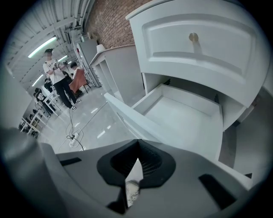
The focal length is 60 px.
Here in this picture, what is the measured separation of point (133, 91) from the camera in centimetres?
101.2

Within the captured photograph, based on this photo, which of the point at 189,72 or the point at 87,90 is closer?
the point at 189,72

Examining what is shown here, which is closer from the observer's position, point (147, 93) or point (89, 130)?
point (147, 93)

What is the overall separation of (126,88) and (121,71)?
24.3 cm

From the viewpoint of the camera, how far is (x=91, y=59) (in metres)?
1.346

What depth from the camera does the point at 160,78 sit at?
369 millimetres

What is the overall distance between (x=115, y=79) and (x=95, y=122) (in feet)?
2.237

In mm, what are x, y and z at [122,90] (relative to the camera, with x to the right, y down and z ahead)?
(-220, -258, 859)

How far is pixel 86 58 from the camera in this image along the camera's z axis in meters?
1.230

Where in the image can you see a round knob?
(194, 37)

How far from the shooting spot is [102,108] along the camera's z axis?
1052mm

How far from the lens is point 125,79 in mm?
819

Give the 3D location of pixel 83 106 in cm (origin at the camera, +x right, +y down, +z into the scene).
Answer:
(-129.7, -4.0, 128.1)

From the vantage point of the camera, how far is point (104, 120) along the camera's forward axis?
0.838 m

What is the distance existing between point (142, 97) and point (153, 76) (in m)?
0.698

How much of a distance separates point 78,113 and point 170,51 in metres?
1.769

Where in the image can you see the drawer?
[183, 115]

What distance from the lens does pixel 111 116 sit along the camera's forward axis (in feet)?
2.866

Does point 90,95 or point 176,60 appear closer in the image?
point 176,60
